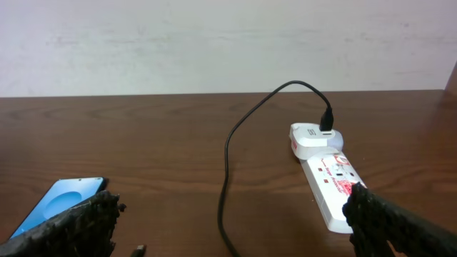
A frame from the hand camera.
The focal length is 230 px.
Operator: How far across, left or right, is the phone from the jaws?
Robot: 9in left
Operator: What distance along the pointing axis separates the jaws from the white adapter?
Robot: 7in
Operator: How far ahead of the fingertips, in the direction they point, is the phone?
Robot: 7in
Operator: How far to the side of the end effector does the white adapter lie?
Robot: 5in right
